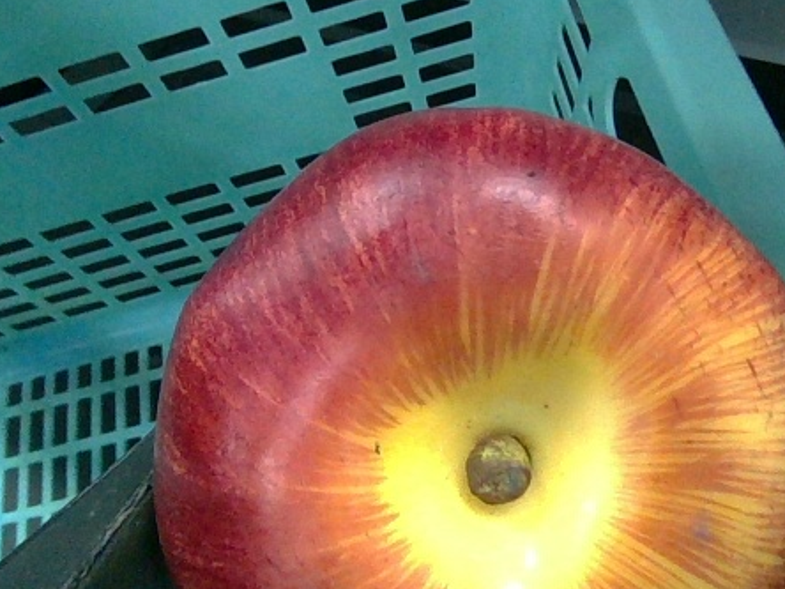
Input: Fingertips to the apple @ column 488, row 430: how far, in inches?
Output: 1.3
